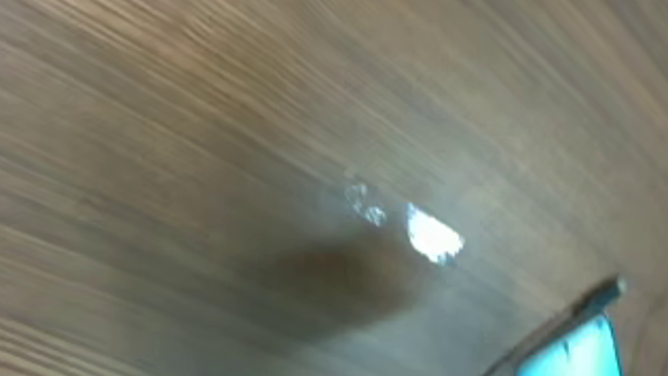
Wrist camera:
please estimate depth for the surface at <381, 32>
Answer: about 31.1 cm
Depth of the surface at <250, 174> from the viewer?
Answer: about 30.9 cm
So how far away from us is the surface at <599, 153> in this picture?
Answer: about 39.3 cm
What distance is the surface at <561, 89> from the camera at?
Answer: about 36.5 cm
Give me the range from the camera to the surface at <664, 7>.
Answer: about 37.4 cm
